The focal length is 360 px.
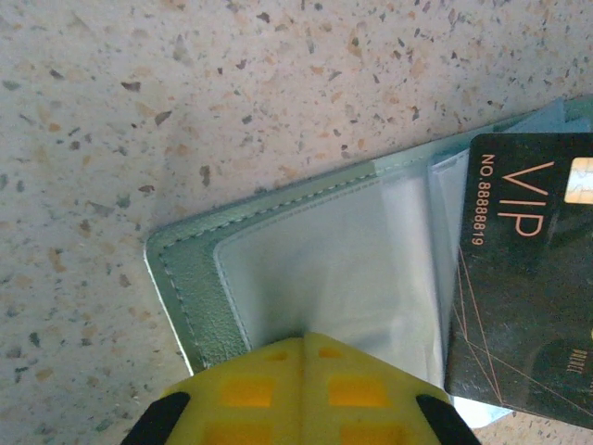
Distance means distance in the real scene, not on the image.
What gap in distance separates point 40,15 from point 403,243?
0.094m

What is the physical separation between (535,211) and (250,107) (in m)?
0.075

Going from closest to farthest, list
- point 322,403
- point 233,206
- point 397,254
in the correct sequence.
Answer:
point 322,403 → point 233,206 → point 397,254

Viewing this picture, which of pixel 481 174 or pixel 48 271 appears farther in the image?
pixel 481 174

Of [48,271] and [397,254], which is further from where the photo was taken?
[397,254]

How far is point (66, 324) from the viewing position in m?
0.071

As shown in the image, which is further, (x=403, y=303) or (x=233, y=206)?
(x=403, y=303)

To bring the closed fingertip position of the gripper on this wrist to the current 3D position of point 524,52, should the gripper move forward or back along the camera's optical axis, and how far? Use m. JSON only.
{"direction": "forward", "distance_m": 0.018}

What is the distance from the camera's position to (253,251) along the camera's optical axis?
84mm

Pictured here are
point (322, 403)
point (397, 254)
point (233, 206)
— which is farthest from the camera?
point (397, 254)

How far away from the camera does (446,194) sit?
9.8 cm

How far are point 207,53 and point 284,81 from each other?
0.058ft

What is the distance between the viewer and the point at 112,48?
6.6 centimetres

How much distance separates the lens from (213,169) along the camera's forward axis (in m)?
0.078

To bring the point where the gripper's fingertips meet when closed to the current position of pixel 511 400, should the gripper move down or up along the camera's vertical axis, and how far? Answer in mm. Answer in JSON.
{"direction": "down", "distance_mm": 19}

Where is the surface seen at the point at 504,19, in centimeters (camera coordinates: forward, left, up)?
(10.5, -6.1, 6.0)

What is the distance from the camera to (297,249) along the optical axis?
0.293ft

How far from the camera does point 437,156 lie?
0.101 meters

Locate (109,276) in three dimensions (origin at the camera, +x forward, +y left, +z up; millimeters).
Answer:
(73, 38, -11)

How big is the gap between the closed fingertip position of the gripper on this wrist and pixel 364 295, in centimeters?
2.3

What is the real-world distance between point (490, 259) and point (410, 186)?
1.17 inches

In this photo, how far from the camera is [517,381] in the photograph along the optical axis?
4.12 inches

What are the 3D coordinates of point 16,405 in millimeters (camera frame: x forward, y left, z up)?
(70, 55, -36)

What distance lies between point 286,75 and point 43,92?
4.7 centimetres

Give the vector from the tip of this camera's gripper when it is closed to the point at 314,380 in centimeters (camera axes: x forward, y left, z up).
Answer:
(-2.6, -0.2, 0.5)

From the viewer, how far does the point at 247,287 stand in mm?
86

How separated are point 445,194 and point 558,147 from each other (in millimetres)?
27
